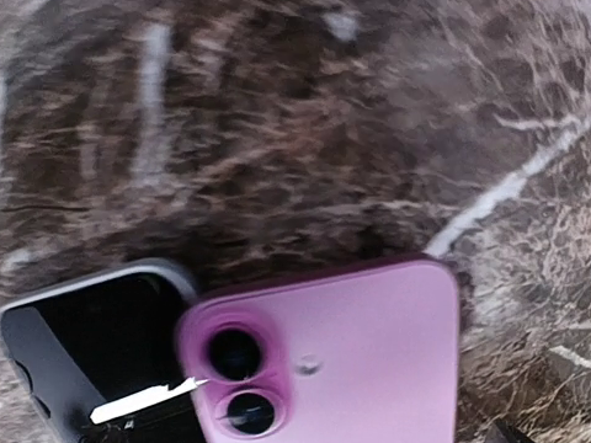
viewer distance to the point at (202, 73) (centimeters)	9.7
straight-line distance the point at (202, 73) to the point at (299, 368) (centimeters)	7.5
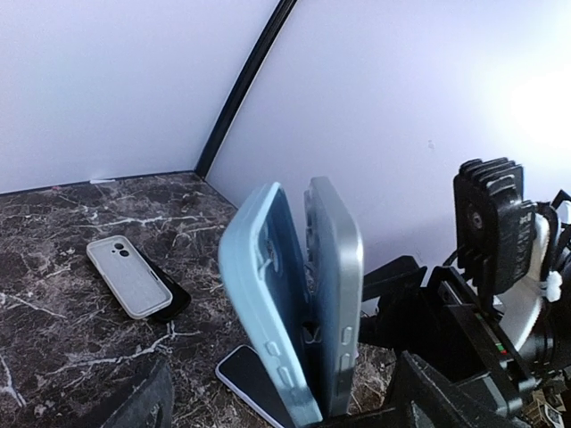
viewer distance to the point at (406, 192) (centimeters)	64.8
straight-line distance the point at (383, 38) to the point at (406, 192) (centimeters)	36.5
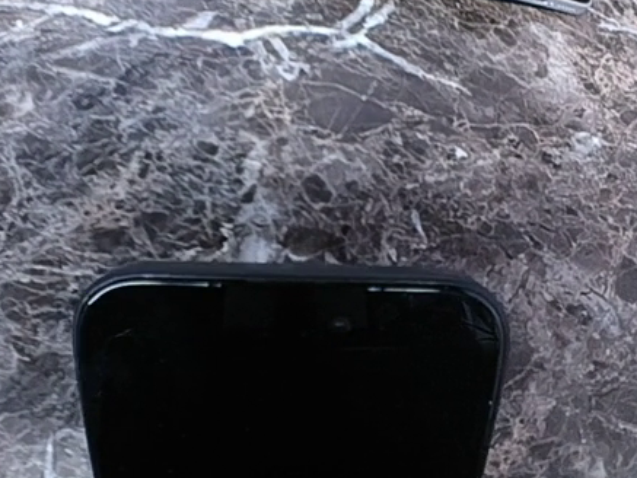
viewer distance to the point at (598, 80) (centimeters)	18.2
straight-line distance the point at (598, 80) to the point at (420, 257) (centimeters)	11.6
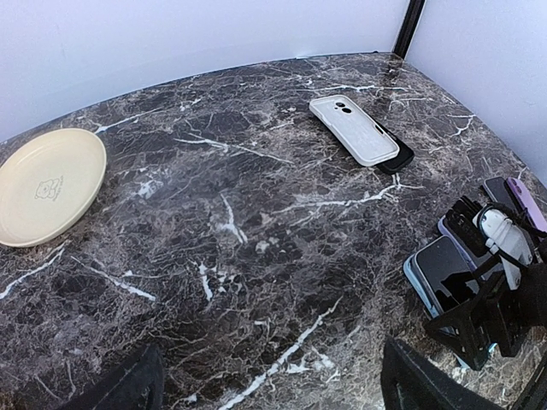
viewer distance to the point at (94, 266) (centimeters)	27.3
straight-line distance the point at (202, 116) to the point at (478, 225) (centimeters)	39.1
